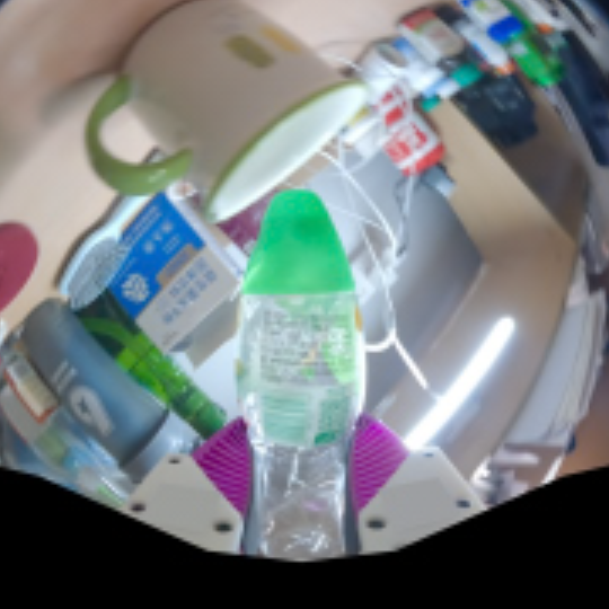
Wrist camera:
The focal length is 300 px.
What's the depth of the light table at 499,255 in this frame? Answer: 52.8 centimeters.
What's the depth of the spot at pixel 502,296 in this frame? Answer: 44.8 centimeters.
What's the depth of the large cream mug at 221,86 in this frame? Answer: 7.9 centimeters.
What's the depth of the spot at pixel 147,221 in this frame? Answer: 25.9 centimeters.
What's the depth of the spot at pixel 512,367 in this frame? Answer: 32.1 centimeters.
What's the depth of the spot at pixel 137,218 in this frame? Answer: 25.7 centimeters.
